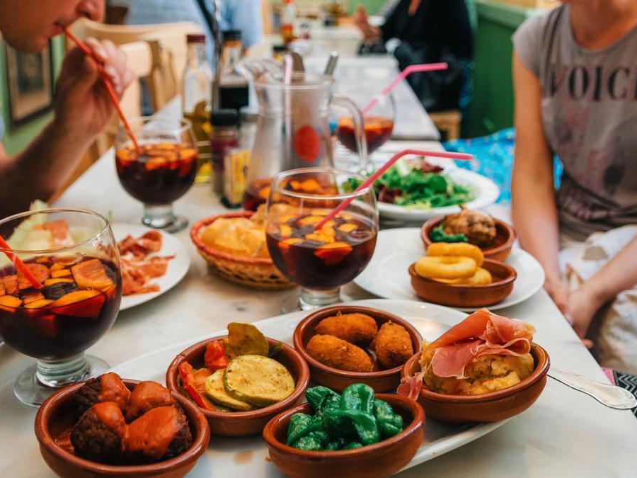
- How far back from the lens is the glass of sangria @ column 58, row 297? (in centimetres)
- Roughly 64.1 cm from the viewpoint.
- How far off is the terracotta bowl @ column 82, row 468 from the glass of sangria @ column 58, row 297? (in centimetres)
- It's about 15.1 cm.
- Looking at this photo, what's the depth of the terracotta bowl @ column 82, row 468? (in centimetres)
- About 53.3 cm.
